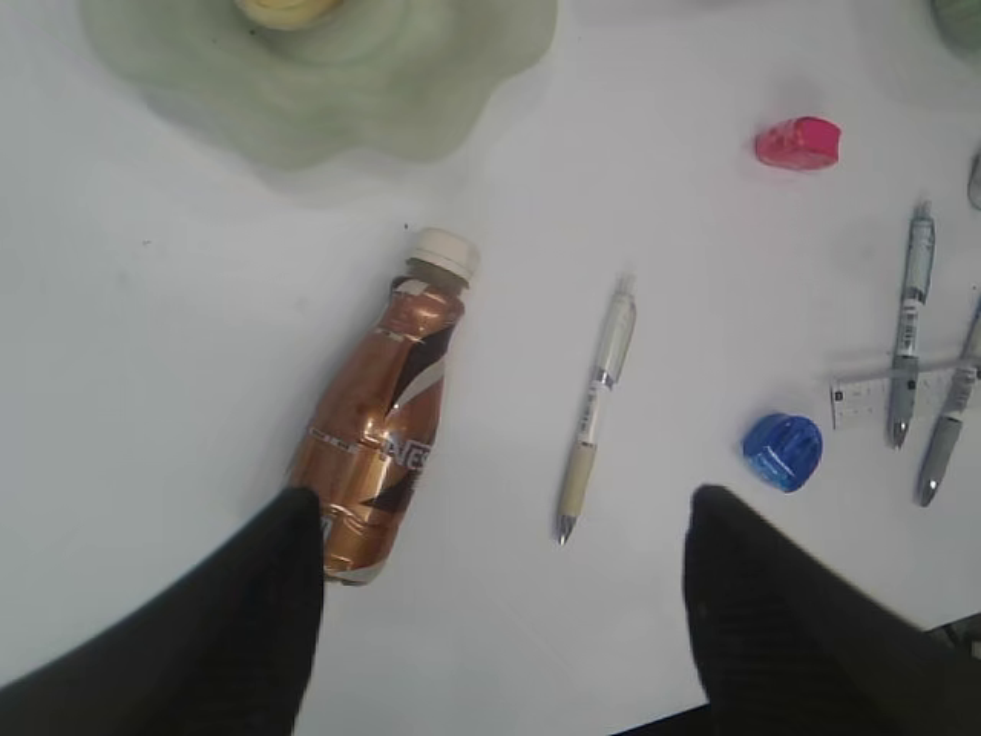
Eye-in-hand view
1. Left or right: which way must the jaws travel to line up with the bottle near (362, 453)?
left
2. How far is the bottle near (362, 453) in front of your fingers, counting only the gripper's forward direction in meters?
~0.186 m
